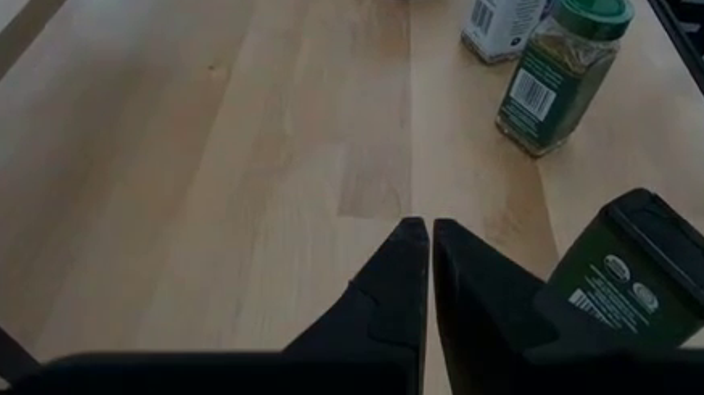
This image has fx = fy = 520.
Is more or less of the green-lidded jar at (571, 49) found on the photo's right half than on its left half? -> more
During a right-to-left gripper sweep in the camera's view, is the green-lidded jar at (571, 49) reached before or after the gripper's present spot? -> before
